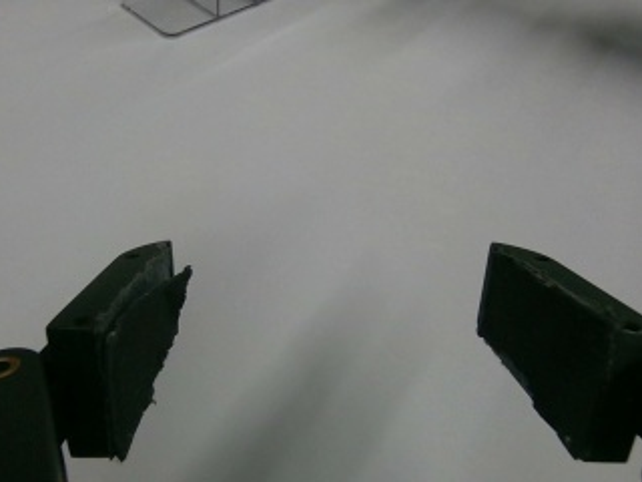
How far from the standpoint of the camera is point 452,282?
20.9 centimetres

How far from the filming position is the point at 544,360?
83 mm

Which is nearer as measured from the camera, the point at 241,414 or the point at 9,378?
the point at 9,378

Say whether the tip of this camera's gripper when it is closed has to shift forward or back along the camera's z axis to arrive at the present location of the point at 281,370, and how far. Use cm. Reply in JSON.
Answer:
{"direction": "forward", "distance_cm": 5.5}

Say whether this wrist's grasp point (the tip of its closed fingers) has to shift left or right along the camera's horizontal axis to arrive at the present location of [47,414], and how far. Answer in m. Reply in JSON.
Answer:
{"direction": "left", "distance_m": 0.036}

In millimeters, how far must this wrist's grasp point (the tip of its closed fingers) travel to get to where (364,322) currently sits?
81

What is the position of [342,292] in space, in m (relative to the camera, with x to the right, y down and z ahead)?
(0.009, 0.023, 0.195)

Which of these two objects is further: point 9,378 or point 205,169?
point 205,169

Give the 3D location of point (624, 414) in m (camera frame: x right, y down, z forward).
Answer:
(0.048, 0.028, 0.072)

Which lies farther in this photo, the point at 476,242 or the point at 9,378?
the point at 476,242

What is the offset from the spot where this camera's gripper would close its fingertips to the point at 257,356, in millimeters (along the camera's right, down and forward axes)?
(-27, 38, 57)

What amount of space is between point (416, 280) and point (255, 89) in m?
0.152

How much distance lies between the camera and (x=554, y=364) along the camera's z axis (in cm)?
8.1

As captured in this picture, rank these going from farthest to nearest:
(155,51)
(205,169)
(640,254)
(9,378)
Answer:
(155,51) → (640,254) → (205,169) → (9,378)

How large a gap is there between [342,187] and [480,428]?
0.127 m

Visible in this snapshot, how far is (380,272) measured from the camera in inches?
8.06

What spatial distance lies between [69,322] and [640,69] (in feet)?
1.460

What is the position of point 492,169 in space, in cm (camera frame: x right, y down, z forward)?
(10.0, -4.2, 26.1)

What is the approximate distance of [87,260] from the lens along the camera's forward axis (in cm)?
18.0

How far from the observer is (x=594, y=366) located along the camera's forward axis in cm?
7.3

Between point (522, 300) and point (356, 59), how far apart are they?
0.256 metres

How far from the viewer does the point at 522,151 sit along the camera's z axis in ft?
0.906

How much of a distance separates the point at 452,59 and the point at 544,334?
289mm

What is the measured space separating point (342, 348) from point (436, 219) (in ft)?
0.296

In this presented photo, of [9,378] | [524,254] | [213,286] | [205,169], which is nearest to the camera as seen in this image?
[9,378]

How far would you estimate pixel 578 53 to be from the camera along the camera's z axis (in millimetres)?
363

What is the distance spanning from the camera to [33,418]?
0.051 m
